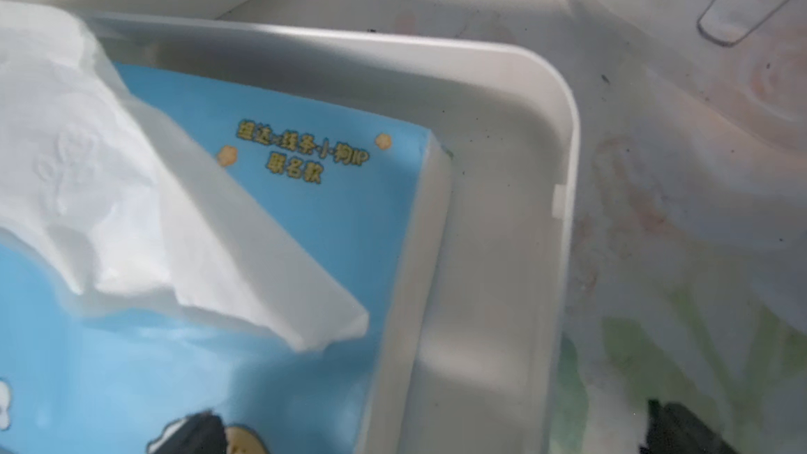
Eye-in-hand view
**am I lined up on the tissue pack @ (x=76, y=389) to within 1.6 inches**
No

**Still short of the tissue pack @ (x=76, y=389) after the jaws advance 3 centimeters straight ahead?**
No

